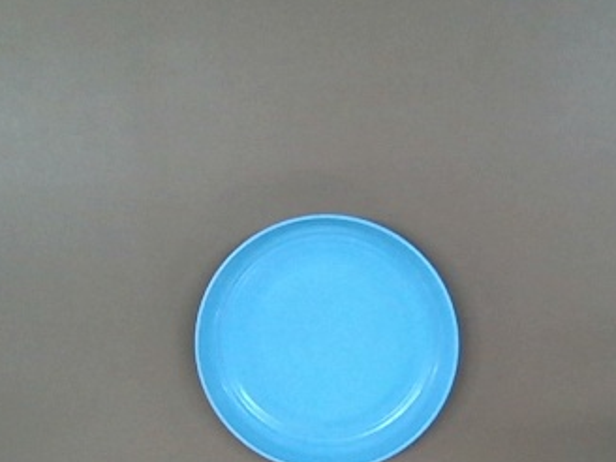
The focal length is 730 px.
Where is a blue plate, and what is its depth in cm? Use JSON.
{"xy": [329, 335], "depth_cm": 55.8}
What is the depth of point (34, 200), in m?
0.551
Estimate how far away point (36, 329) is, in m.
0.567
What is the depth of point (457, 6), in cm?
52.6
